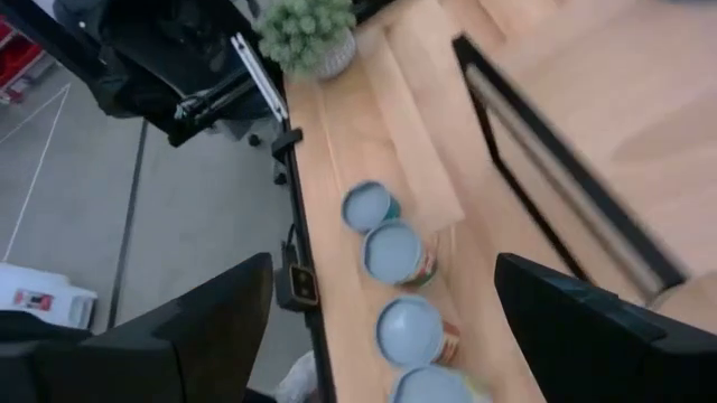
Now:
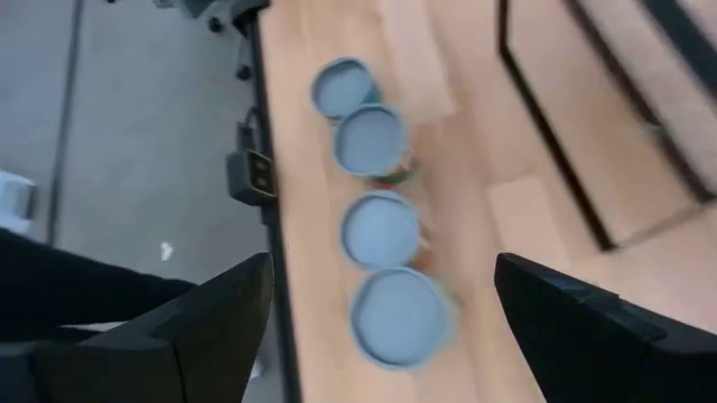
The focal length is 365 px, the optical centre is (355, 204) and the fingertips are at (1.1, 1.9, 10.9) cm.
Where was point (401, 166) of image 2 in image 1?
[423, 269]
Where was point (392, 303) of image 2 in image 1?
[425, 400]
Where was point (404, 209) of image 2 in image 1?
[428, 310]
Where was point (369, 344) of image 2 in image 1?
out of view
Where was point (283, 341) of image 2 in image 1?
out of view
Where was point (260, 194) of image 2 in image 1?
[304, 303]
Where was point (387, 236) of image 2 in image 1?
[416, 336]
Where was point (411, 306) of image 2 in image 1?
[442, 402]
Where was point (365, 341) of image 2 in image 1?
out of view
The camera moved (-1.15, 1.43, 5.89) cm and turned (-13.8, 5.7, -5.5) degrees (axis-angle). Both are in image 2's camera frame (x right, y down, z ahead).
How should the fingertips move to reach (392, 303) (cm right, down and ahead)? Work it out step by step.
Match in image 1: (425, 400)
Lens distortion: small
Without the rotation = (425, 400) rotated by (13.8, -5.7, 5.5) degrees = (370, 300)
Disparity in x = 370 − 392 = -22 px
Pixels from centre = 370 − 355 = 15 px
Depth = (focal length × move right − pixels from centre × move ahead) ÷ disparity = (365 × (-1.15) − 15 × 5.89) ÷ (-22) = (-419.75 − 88.35) ÷ (-22) = -508.1 ÷ (-22) = 23.1 cm
Right of the camera = (x − centre x) × depth ÷ focal length = (392 − 355) × 23.1 ÷ 365 = 2.3 cm
Down from the camera = (y − centre y) × depth ÷ focal length = (303 − 204) × 23.1 ÷ 365 = 6.3 cm
Offset = (right, down, depth) − fingertips = (2.3, 6.3, 23.1) − (1.1, 1.9, 10.9) = (1.2, 4.4, 12.2) cm
Between the fingers? no
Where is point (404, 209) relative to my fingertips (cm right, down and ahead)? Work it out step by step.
Match in image 1: (428, 310)
Lens distortion: small
Without the rotation = (428, 310) rotated by (13.8, -5.7, 5.5) degrees = (383, 223)
Disparity in x = 383 − 404 = -21 px
Pixels from centre = 383 − 355 = 28 px
Depth = (focal length × move right − pixels from centre × move ahead) ÷ disparity = (365 × (-1.15) − 28 × 5.89) ÷ (-21) = (-419.75 − 164.92) ÷ (-21) = -584.67 ÷ (-21) = 27.8 cm
Right of the camera = (x − centre x) × depth ÷ focal length = (404 − 355) × 27.8 ÷ 365 = 3.7 cm
Down from the camera = (y − centre y) × depth ÷ focal length = (209 − 204) × 27.8 ÷ 365 = 0.4 cm
Offset = (right, down, depth) − fingertips = (3.7, 0.4, 27.8) − (1.1, 1.9, 10.9) = (2.6, -1.5, 16.9) cm
Between the fingers? no
